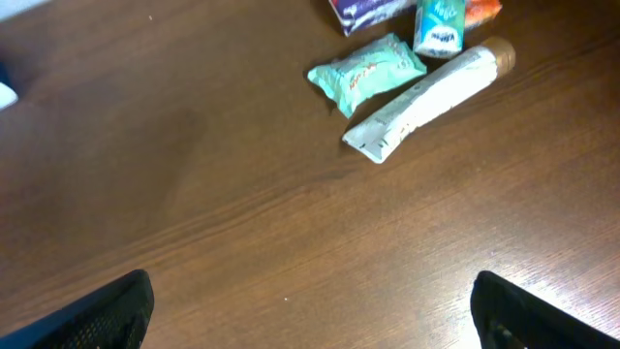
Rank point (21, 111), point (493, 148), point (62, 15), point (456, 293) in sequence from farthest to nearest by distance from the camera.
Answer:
1. point (62, 15)
2. point (21, 111)
3. point (493, 148)
4. point (456, 293)

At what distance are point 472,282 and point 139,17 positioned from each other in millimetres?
560

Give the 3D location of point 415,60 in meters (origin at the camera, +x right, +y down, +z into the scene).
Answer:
(0.129, -0.135, 0.375)

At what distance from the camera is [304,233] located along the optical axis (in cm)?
37.2

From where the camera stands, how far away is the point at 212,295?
1.188 ft

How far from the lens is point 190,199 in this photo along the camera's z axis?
388mm

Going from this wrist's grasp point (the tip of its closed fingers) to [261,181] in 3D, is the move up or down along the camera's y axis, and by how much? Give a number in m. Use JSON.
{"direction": "up", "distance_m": 0.024}

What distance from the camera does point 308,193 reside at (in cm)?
38.2

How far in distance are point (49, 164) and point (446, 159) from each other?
1.666 ft

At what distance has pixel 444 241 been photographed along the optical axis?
0.361 meters

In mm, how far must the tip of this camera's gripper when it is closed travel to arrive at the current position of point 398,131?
274

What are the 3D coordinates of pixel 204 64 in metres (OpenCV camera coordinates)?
(-0.140, -0.149, 0.429)

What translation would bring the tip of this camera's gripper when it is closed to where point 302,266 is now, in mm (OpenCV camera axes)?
(-5, 72, 269)

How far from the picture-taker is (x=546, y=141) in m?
0.380

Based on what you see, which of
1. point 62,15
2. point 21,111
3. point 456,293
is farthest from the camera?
point 62,15

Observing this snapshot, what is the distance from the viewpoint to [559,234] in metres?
0.357

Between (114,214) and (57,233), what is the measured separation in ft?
0.246

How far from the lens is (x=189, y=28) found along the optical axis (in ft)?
1.451

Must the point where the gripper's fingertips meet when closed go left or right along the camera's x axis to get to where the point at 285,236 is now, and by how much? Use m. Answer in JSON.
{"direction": "left", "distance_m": 0.026}

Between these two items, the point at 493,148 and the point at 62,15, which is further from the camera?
the point at 62,15

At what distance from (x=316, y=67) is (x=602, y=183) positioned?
0.372m

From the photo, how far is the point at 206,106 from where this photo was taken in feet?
1.360

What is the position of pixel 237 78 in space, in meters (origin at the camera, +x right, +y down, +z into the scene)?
(-0.093, -0.128, 0.421)

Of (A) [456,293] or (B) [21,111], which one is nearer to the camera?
(A) [456,293]

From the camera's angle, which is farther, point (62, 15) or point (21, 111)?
point (62, 15)

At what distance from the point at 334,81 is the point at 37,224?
1.349 feet

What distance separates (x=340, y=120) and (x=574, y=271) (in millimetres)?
316
